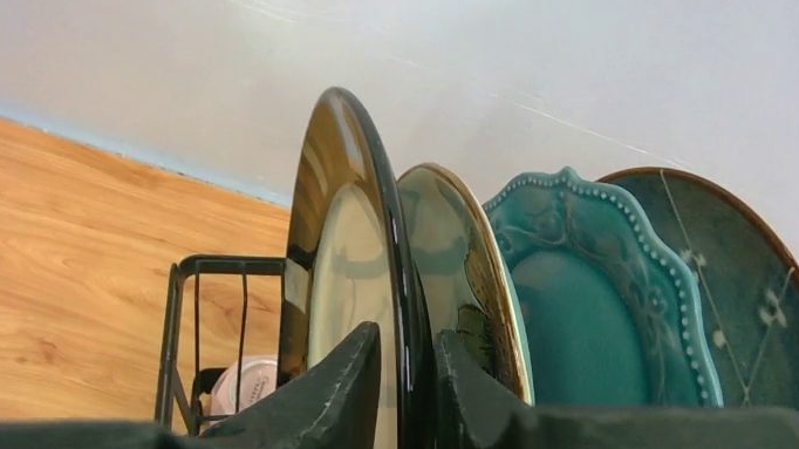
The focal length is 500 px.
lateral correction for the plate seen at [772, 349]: right
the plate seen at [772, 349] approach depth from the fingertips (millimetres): 9
